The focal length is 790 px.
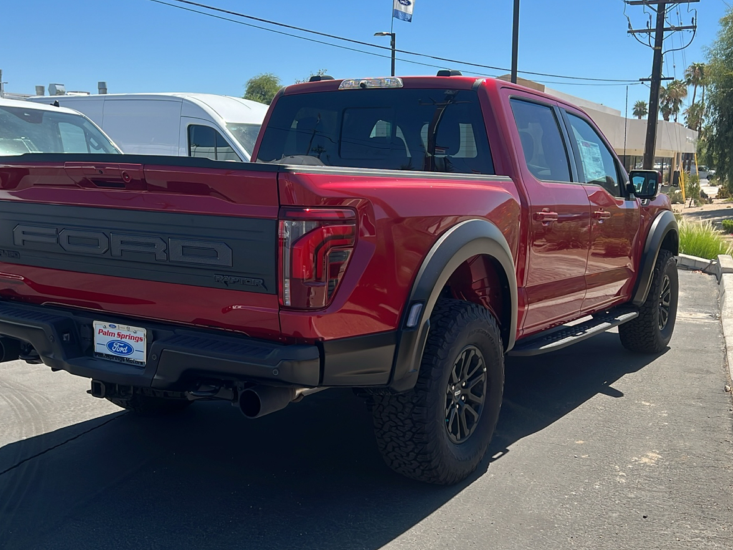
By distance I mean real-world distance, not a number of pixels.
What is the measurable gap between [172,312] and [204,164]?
655 mm

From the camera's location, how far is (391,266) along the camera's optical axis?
3.41 m

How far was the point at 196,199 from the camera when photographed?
3.25 meters

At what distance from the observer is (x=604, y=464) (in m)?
4.41

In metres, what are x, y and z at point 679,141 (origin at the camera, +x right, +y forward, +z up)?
(19.45, 49.21, 8.26)

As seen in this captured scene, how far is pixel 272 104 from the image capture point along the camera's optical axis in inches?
217

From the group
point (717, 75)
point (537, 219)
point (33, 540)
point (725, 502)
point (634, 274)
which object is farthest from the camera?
point (717, 75)

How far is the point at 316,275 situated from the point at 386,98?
2238 millimetres

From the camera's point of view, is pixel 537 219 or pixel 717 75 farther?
pixel 717 75

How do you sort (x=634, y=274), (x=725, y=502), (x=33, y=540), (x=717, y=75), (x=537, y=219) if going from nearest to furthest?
1. (x=33, y=540)
2. (x=725, y=502)
3. (x=537, y=219)
4. (x=634, y=274)
5. (x=717, y=75)

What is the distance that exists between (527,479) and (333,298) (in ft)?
5.55

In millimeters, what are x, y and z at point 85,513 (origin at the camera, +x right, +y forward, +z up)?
(-1268, 3578, -1074)

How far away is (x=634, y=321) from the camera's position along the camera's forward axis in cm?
687

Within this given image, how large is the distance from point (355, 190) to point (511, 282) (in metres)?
1.47

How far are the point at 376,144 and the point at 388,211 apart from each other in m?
1.72

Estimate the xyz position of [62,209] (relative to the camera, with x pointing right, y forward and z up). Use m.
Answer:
(-1.40, 3.66, 0.30)

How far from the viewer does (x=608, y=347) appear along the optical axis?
24.5 feet

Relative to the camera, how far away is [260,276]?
3125 mm

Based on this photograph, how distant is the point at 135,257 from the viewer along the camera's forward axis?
3446 mm

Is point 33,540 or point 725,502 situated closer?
point 33,540

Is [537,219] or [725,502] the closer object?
[725,502]

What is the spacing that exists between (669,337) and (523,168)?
3.40 metres

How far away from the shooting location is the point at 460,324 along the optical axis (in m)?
3.84
